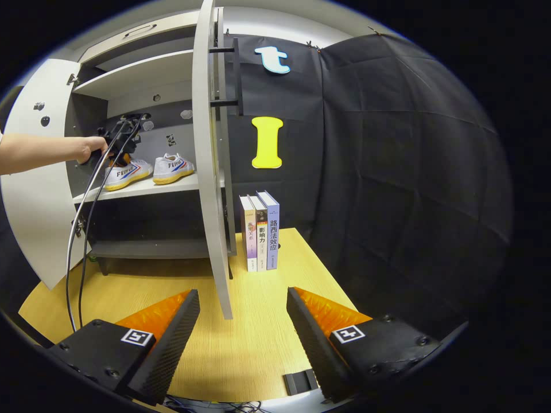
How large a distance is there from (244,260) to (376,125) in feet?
2.869

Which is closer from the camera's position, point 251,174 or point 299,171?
point 251,174

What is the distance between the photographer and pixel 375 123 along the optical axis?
2.224 ft

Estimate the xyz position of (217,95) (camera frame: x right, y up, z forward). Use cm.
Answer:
(-11.1, 27.6, 31.4)

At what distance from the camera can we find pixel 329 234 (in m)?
1.044

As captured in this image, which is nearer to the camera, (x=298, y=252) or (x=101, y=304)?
(x=101, y=304)

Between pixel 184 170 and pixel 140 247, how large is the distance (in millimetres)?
298

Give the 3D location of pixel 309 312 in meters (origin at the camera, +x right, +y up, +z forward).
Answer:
(0.025, -0.075, 0.097)

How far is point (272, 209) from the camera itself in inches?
19.65

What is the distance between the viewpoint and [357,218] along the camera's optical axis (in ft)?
2.890

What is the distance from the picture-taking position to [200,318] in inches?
13.65

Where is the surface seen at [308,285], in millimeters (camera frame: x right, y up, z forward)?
(109, -266, 498)

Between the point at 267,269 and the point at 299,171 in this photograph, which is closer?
the point at 267,269

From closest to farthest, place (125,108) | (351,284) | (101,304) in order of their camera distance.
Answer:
(101,304)
(125,108)
(351,284)

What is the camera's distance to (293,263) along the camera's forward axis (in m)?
0.609

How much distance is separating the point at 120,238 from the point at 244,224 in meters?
0.447

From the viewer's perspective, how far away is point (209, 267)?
1.828 ft

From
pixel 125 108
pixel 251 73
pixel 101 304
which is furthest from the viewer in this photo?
pixel 251 73

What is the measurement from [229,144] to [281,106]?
0.360 metres

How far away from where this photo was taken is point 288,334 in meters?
0.323

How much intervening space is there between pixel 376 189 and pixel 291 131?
0.519 meters

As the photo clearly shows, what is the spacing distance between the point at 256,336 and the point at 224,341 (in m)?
0.073

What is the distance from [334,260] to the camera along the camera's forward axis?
40.23 inches
